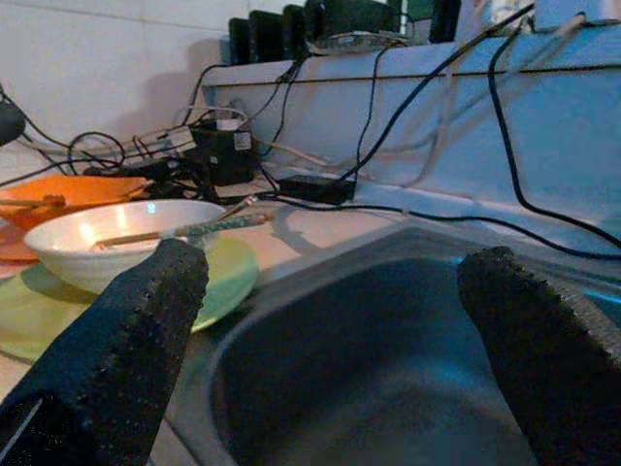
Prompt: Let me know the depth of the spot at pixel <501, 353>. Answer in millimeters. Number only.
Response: 85

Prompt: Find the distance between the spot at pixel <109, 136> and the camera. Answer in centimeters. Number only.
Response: 79.3

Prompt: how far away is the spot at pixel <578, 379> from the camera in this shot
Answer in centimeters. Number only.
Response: 6.5

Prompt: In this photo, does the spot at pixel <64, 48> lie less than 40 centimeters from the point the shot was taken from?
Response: no

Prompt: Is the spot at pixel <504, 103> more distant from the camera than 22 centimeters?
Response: yes

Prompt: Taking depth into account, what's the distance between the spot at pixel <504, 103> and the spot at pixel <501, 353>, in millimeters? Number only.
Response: 440

